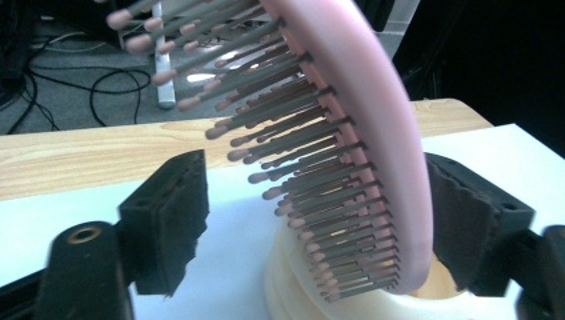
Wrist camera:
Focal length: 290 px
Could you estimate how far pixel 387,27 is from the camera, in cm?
242.7
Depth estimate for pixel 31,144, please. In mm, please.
267
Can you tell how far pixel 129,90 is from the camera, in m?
1.317
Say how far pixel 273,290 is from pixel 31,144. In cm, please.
26.5
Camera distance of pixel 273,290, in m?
0.166
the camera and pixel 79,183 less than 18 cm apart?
no
